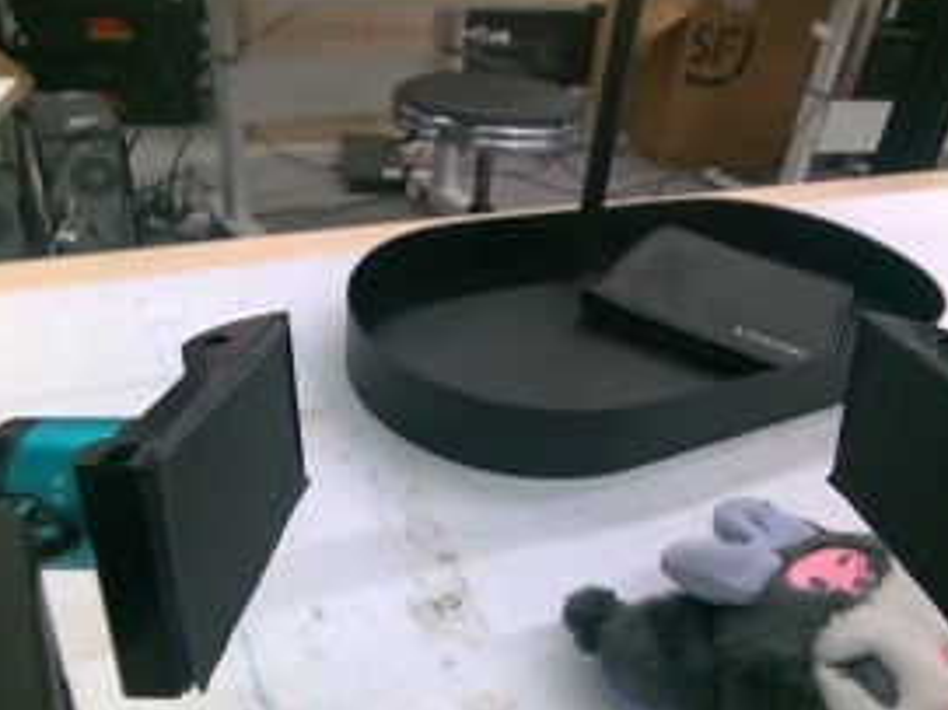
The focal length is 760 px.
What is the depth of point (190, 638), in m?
0.073
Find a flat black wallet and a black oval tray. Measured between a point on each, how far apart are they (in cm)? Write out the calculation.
Flat black wallet: at (722, 295), depth ~ 36.6 cm
Black oval tray: at (498, 407), depth ~ 25.0 cm
Gap in the image plane ~ 11.6 cm
Depth gap = 36.6 - 25.0 = 11.6 cm
Distance = sqrt(gap in the image plane**2 + depth gap**2) = sqrt(11.6**2 + 11.6**2) = 16.4 cm
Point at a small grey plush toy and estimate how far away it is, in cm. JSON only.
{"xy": [792, 659], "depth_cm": 16.0}
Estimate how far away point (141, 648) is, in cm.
7.2
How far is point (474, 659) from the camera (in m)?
0.202
